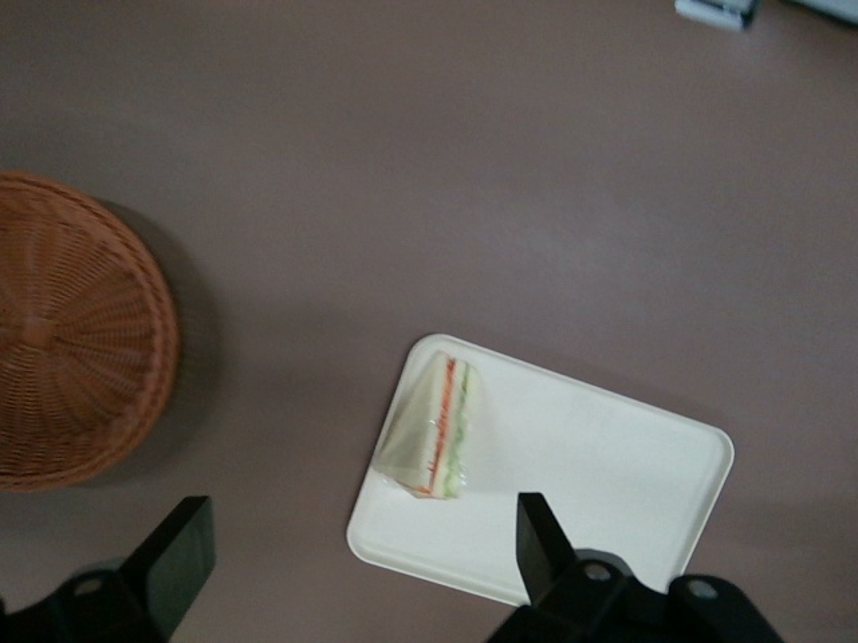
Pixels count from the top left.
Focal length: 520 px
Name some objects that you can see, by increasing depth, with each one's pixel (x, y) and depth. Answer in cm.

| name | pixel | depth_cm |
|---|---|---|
| brown wicker basket | [89, 331] | 51.3 |
| wrapped sandwich | [422, 448] | 55.7 |
| white rectangular tray | [634, 481] | 57.9 |

